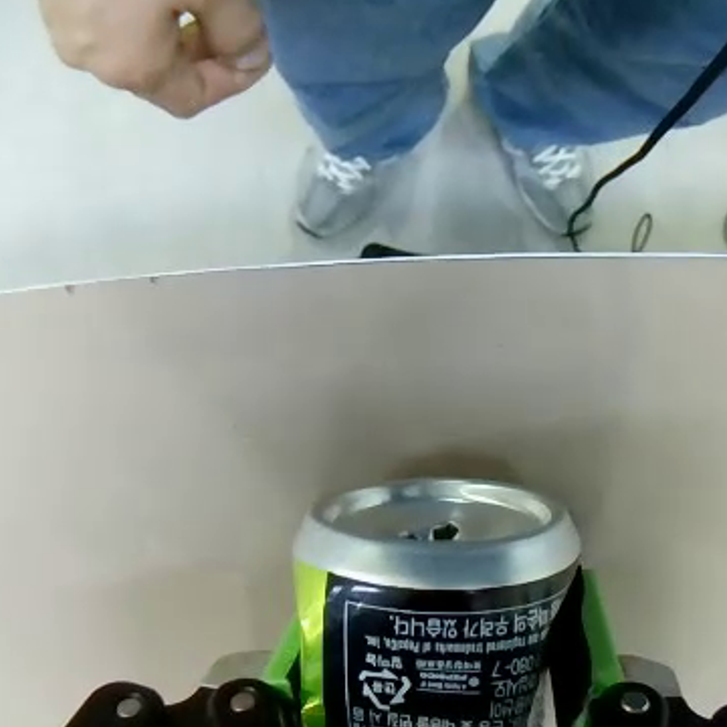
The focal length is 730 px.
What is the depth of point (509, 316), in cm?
14.3
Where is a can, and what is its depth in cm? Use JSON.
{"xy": [431, 580], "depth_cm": 10.9}
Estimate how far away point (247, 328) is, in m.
0.14
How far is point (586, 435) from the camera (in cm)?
14.8
